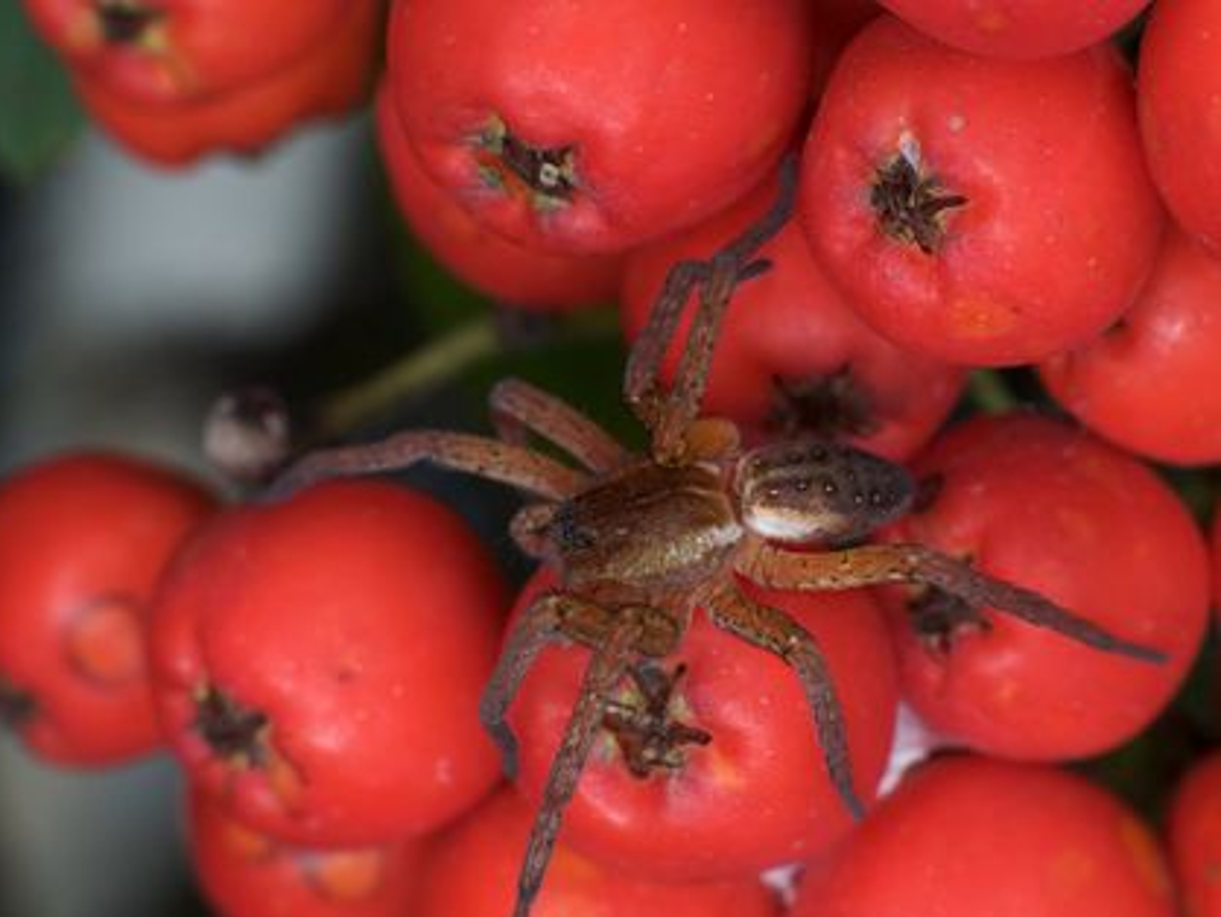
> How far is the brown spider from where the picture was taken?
around 3.3 in
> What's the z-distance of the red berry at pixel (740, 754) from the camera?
around 3.2 in
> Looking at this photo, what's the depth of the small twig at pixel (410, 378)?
around 3.9 in
